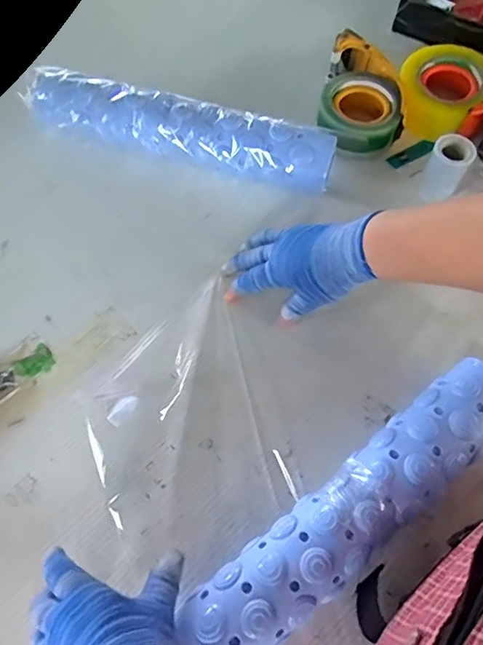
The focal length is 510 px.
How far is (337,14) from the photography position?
77.1 cm

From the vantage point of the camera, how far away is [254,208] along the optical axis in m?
0.593

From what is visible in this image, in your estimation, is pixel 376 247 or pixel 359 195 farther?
pixel 359 195

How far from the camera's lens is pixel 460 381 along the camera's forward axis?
0.471 metres

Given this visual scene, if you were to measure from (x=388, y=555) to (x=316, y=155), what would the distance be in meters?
0.414

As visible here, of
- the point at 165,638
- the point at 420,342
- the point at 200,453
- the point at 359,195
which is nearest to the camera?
the point at 165,638

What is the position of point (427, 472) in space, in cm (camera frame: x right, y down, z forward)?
(15.5, 12.6, 42.9)

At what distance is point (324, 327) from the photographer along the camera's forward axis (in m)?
0.548

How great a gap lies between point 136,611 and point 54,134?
1.616 feet

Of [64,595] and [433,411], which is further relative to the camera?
[433,411]

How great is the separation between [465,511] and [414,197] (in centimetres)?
35.6

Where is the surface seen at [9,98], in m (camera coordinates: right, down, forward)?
(-0.263, -0.253, 0.582)

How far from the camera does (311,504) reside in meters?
0.433

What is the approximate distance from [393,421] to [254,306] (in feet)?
0.607

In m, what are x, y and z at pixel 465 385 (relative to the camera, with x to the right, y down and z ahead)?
(0.204, 0.057, 0.468)

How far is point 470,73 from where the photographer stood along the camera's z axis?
2.071ft

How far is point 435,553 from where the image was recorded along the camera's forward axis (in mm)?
473

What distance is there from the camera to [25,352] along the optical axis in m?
0.524

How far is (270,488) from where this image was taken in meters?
0.485

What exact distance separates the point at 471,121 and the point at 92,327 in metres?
0.495

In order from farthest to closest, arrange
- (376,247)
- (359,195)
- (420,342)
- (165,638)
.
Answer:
(359,195) > (420,342) > (376,247) > (165,638)

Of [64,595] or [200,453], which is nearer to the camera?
[64,595]

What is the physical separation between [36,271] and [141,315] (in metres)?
0.128
